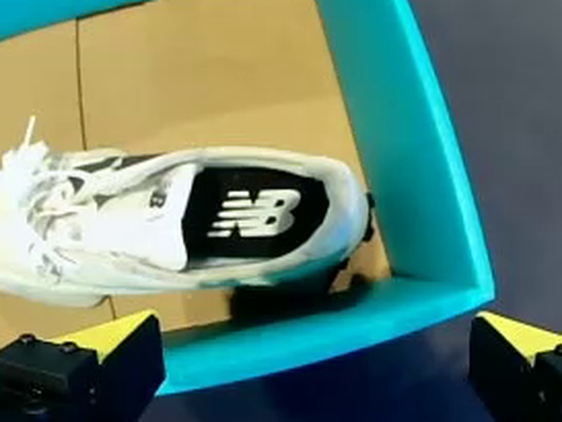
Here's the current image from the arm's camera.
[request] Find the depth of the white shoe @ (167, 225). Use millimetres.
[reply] 201 mm
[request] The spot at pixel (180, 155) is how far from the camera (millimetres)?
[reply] 215 mm
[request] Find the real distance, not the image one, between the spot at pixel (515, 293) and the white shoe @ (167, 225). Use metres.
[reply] 0.284 m
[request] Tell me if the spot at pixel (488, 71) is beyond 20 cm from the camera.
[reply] Yes
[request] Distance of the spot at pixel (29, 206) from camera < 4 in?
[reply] No
